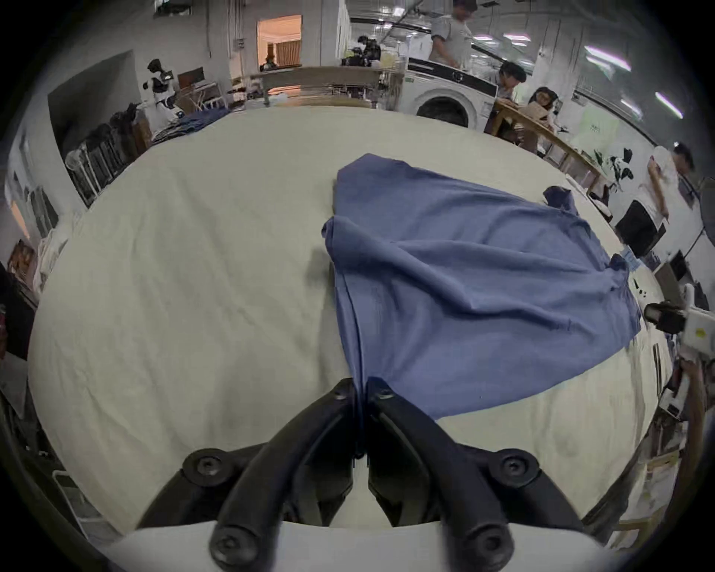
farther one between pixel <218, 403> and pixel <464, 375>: pixel <464, 375>
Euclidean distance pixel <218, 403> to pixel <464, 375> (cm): 18.9
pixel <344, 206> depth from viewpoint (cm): 22.8
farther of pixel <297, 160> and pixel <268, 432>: pixel <297, 160>
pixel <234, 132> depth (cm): 39.4
